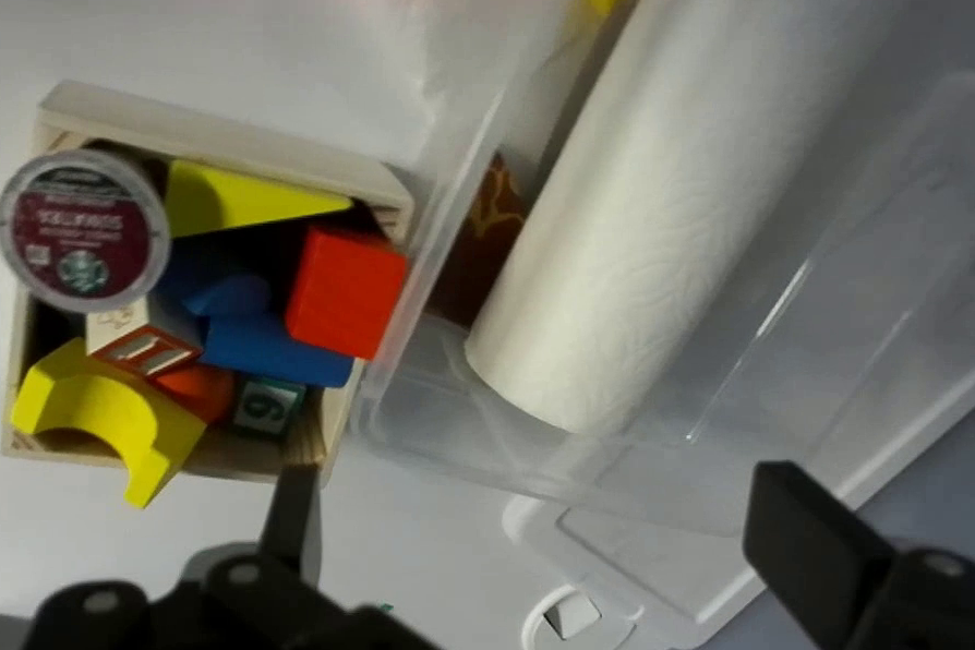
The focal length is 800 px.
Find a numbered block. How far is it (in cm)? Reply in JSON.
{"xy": [268, 406], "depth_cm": 35.1}
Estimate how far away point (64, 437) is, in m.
0.316
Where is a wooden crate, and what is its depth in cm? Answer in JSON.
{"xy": [211, 139], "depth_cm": 28.3}
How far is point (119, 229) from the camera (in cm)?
24.3
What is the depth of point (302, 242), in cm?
28.8
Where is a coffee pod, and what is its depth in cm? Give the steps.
Pixel: (82, 231)
Edge pixels: (0, 253), (163, 210)
Size in pixels = √((163 - 0)² + (253 - 210)²) = 169 px
Physical size ≈ 5.0 cm
Depth = focal length × physical size / size in pixels = 800 × 5.0 / 169 = 23.7 cm
